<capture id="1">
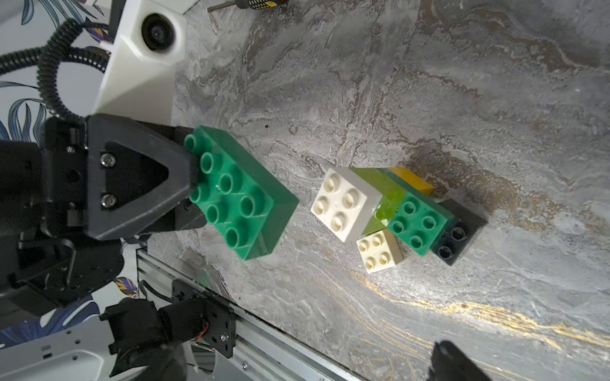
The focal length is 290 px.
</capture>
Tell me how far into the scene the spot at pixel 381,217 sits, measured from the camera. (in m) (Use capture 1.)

The camera is separated from the spot at pixel 381,217 by 0.195 meters.

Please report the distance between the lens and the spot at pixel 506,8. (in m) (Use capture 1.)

The spot at pixel 506,8 lies at roughly 0.209 meters from the camera.

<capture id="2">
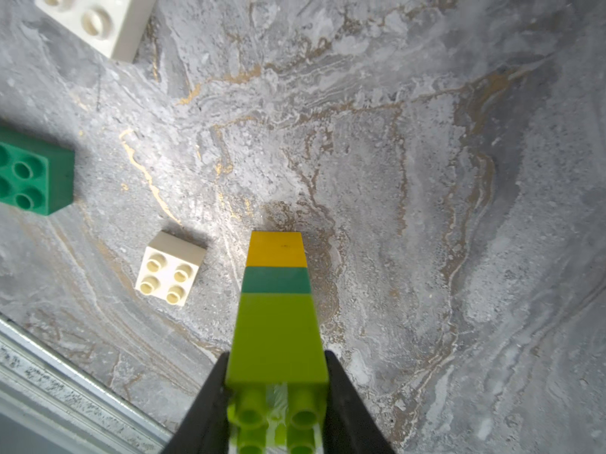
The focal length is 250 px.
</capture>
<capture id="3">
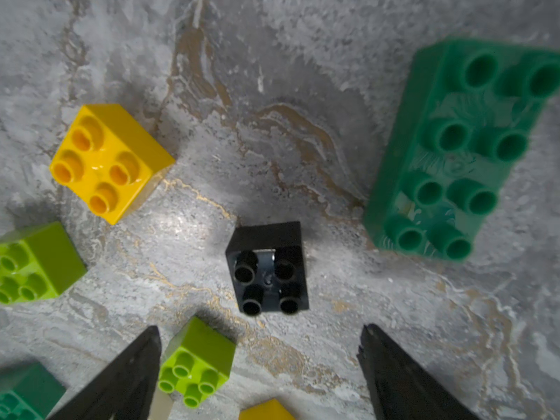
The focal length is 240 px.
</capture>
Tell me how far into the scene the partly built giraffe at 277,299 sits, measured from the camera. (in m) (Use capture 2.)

The distance from the camera to the partly built giraffe at 277,299 is 0.101 meters.

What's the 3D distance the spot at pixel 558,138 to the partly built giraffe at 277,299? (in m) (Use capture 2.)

The distance separating the spot at pixel 558,138 and the partly built giraffe at 277,299 is roughly 0.172 meters.

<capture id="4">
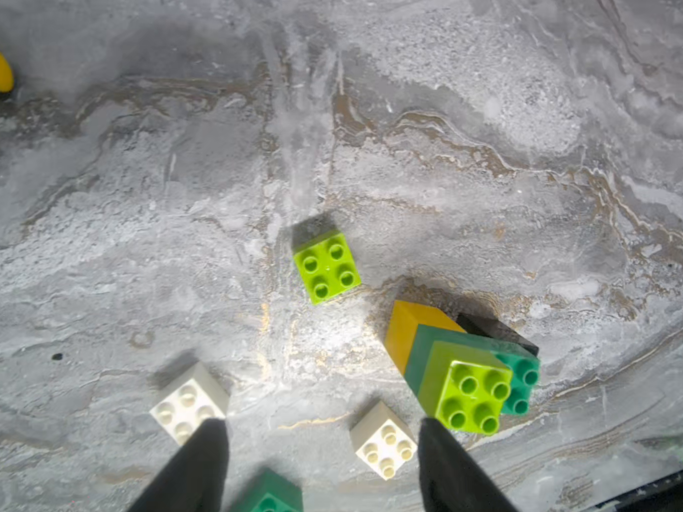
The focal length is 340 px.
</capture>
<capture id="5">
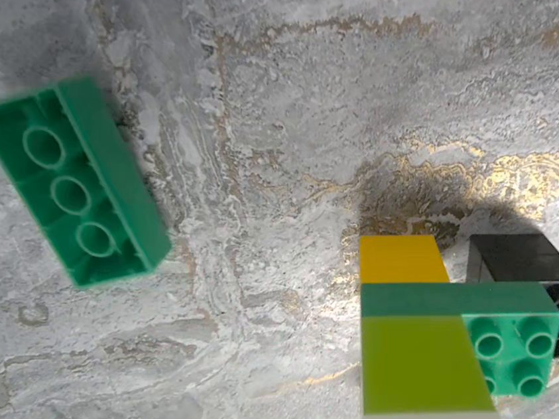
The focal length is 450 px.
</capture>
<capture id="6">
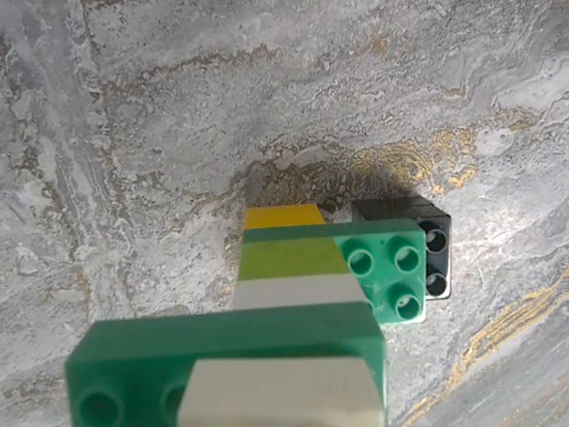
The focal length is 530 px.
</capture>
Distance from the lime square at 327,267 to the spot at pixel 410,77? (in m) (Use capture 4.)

The real-world distance between the spot at pixel 410,77 and the lime square at 327,267 is approximately 0.114 meters.

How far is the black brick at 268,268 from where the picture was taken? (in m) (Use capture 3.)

The depth of the black brick at 268,268 is 0.096 meters.

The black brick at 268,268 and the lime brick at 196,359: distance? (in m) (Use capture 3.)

The estimated distance from the lime brick at 196,359 to the black brick at 268,268 is 0.068 meters.

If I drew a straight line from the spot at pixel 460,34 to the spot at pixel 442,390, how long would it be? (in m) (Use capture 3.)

The distance separating the spot at pixel 460,34 and the spot at pixel 442,390 is roughly 0.103 meters.

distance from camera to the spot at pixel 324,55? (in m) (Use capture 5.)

The camera sees the spot at pixel 324,55 at a depth of 0.166 meters.

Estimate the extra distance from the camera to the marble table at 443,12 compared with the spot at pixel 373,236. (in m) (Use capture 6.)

Seen from the camera, the marble table at 443,12 lies further off than the spot at pixel 373,236 by about 0.032 meters.

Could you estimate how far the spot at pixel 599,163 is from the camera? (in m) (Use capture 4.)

Relative to the camera, the spot at pixel 599,163 sits at a depth of 0.228 meters.

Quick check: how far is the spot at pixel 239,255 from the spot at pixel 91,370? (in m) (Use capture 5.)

The distance of the spot at pixel 239,255 from the spot at pixel 91,370 is about 0.095 meters.

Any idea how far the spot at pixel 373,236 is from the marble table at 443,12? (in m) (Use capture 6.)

The Euclidean distance from the spot at pixel 373,236 to the marble table at 443,12 measures 0.099 meters.

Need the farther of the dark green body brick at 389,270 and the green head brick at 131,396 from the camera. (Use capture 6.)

In terms of distance to the camera, between the dark green body brick at 389,270 and the green head brick at 131,396 the larger belongs to the dark green body brick.

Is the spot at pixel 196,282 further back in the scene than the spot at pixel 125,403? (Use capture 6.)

yes

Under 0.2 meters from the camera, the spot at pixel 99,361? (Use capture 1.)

no

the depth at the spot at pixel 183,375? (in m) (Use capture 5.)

Along the camera's viewing axis, the spot at pixel 183,375 is 0.225 meters out.

